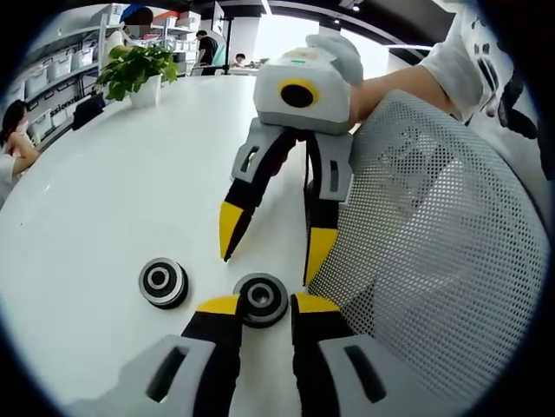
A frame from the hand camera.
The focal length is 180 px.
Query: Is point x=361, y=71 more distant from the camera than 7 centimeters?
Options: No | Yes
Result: Yes
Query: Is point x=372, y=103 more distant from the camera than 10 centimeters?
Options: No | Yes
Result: Yes
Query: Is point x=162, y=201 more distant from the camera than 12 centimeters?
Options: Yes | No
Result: Yes
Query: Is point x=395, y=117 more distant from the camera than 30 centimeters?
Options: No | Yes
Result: No
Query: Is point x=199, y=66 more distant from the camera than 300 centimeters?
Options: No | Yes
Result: No
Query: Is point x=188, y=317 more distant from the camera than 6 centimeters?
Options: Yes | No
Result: Yes
